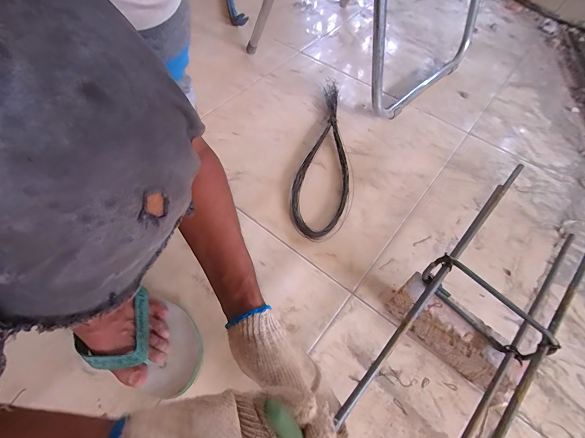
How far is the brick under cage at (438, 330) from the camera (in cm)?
44.4
